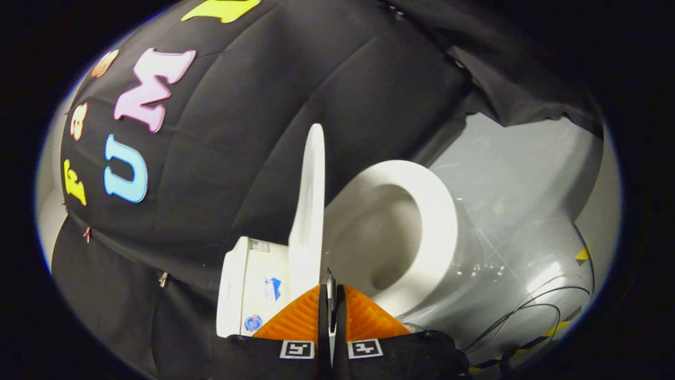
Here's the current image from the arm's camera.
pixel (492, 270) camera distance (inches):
16
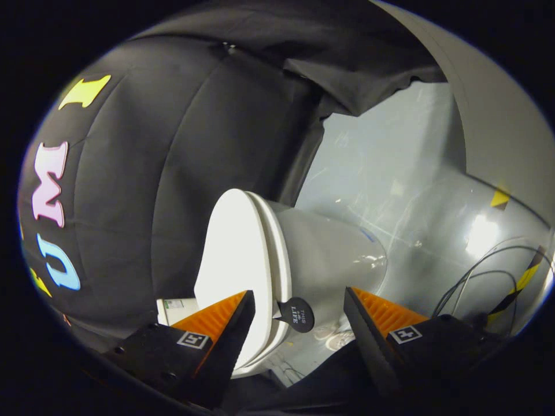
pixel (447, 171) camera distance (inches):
12
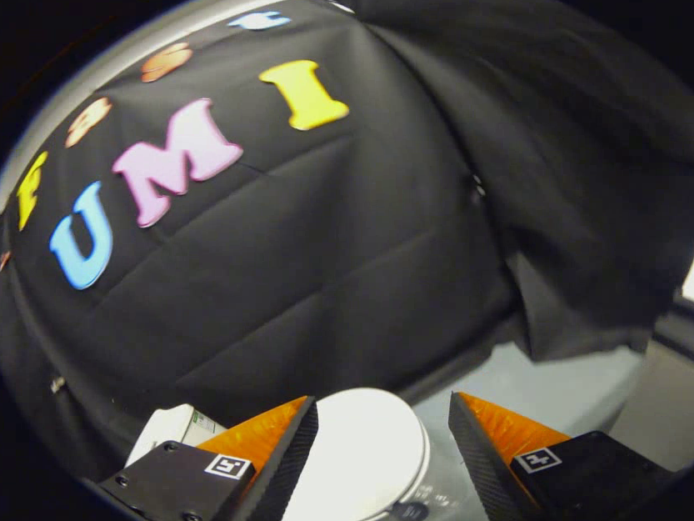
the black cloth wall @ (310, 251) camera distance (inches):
29
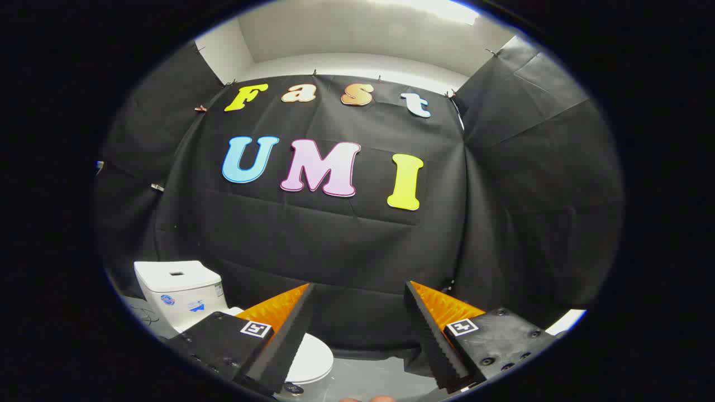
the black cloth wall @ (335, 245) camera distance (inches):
31
